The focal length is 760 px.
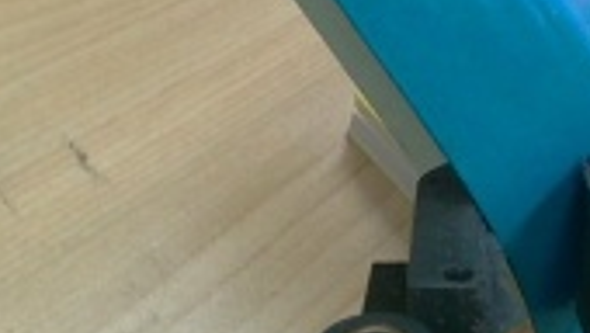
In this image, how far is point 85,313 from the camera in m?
0.20

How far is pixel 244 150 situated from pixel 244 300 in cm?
4.3

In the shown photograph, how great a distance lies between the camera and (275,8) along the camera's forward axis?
0.24 m

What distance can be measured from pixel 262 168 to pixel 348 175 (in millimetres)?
24

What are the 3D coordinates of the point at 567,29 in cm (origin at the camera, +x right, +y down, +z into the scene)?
(3.5, -1.8, 9.4)

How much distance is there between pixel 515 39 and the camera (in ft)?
0.30

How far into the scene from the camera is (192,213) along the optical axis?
21.3cm

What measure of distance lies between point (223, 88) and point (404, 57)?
14.4cm

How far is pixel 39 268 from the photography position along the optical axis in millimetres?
208

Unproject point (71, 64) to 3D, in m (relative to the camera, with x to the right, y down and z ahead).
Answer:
(-0.062, -0.029, 0.234)

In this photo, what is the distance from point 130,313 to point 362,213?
0.07 meters

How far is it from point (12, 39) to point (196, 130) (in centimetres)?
6.0

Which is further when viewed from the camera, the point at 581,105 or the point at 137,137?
the point at 137,137

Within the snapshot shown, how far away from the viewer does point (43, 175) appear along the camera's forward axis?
0.22m

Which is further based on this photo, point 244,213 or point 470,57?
point 244,213

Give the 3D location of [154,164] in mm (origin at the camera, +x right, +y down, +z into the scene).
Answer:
(-37, 0, 220)

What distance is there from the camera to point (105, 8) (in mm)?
242

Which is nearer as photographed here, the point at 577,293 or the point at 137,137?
the point at 577,293

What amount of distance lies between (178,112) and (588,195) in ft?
0.50

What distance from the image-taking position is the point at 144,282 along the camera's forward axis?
20.6cm

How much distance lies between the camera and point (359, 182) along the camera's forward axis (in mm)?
217
